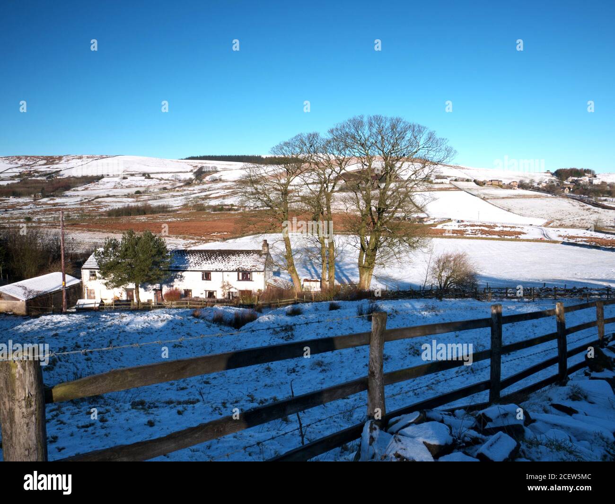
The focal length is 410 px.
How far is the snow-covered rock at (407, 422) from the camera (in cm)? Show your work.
Edges: (386, 429), (423, 413)
Actual size ~ 38.2 cm
Size in the image = sqrt((423 - 386)**2 + (429 - 413)**2) = 40 px
Depth = focal length * actual size / size in the image = 410 * 38.2 / 40 = 391.6 cm
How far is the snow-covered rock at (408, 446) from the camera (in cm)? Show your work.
Edges: (382, 458), (434, 459)
Actual size ~ 40.6 cm
Size in the image = sqrt((434 - 382)**2 + (459 - 458)**2) = 52 px
Depth = focal length * actual size / size in the image = 410 * 40.6 / 52 = 320.1 cm
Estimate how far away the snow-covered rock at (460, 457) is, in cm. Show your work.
Edges: (437, 459), (479, 459)
Actual size ~ 33.8 cm
Size in the image = 479 - 437 = 42 px
Depth = focal length * actual size / size in the image = 410 * 33.8 / 42 = 330.0 cm
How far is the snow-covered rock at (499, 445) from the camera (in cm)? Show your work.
Edges: (477, 449), (517, 449)
Actual size ~ 33.2 cm
Size in the image = 517 - 477 = 40 px
Depth = focal length * actual size / size in the image = 410 * 33.2 / 40 = 340.3 cm
